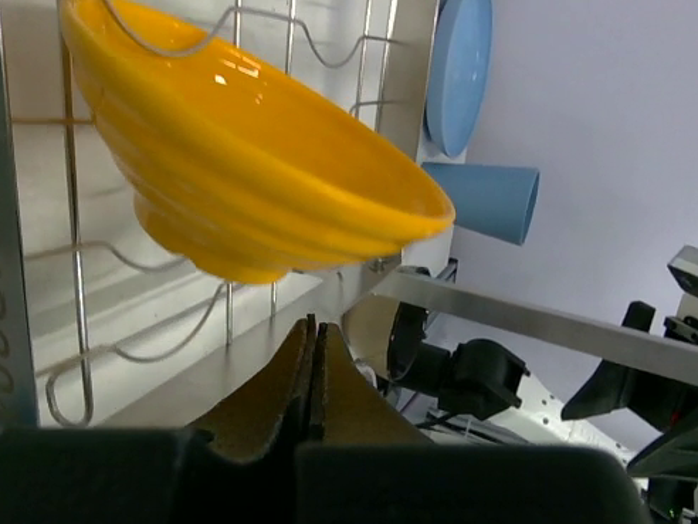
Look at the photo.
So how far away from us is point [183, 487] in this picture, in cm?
3.7
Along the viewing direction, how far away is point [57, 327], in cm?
22.9
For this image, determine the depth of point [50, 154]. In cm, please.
20.8
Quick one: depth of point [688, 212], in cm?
78.8
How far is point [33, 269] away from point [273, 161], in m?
0.146
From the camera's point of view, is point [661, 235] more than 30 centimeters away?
yes
